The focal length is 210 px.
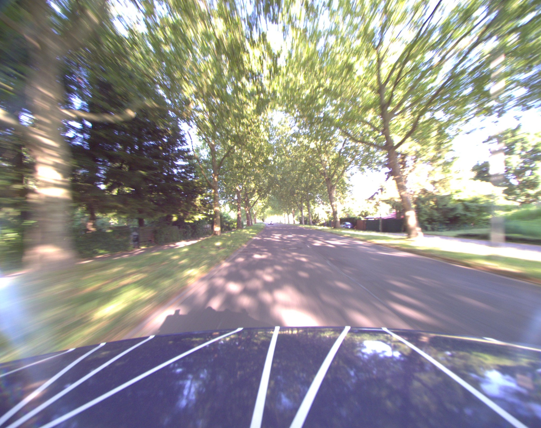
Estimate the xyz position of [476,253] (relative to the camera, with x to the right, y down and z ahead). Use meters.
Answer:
(8.55, 1.61, 8.27)

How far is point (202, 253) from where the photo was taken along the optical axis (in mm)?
9536

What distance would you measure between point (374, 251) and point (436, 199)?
47.4 ft

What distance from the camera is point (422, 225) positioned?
22.9m

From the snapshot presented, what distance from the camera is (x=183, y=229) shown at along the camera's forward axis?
25.9 m

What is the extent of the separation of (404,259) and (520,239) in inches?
411

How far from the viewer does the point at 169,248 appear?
17.3 m

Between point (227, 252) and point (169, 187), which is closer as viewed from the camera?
point (227, 252)

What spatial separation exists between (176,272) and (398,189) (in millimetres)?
12130

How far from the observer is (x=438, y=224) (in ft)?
74.1

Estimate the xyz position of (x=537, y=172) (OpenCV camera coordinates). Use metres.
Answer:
(41.00, -6.27, 30.76)

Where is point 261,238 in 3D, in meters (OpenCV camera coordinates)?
(-0.78, 2.26, 19.15)

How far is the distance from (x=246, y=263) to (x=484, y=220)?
112 feet

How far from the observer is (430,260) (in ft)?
23.9

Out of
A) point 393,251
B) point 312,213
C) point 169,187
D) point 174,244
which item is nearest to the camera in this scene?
point 393,251

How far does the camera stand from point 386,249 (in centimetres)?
1016

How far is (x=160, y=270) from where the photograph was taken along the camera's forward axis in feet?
21.8

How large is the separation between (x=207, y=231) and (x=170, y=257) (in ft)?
85.1

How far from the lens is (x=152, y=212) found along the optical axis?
16.0 metres

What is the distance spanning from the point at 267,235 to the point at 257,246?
29.5 feet

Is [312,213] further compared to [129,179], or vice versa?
[312,213]

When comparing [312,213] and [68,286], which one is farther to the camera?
[312,213]

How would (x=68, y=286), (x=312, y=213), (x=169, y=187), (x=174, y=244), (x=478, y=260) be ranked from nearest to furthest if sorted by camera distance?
(x=68, y=286), (x=478, y=260), (x=169, y=187), (x=174, y=244), (x=312, y=213)
